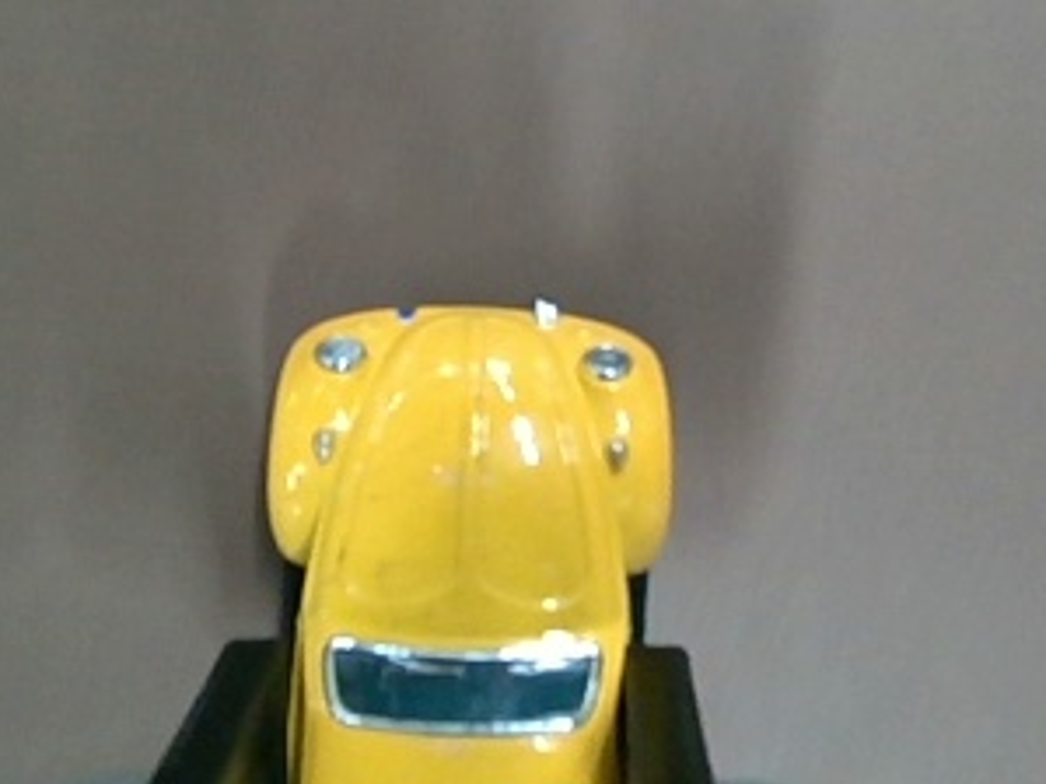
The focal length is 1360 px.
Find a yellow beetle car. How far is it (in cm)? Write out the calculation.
Location: (467, 453)
Opposite edges: (295, 684), (617, 684)
Apparent size = 617 - 295 = 322 px
Real size ≈ 3.3 cm
Depth = focal length * real size / apparent size = 1360 * 3.3 / 322 = 13.9 cm
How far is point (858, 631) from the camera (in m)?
0.178
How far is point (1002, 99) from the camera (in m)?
0.172
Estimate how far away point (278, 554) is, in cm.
17.5
